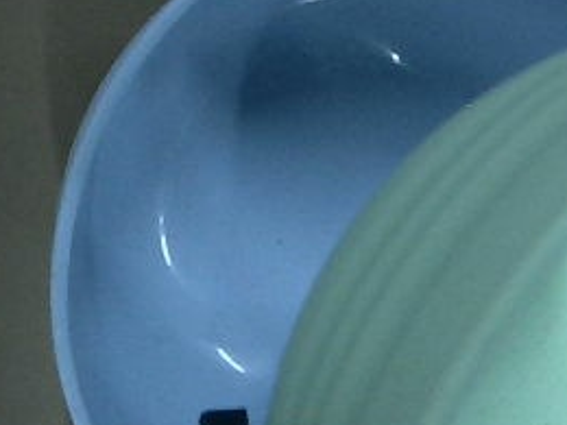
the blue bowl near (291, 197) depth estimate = 26.8 centimetres
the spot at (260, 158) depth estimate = 26.1 centimetres
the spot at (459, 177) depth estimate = 12.7 centimetres
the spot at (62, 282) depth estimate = 18.2 centimetres
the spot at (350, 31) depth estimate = 25.5 centimetres
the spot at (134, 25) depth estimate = 25.0 centimetres
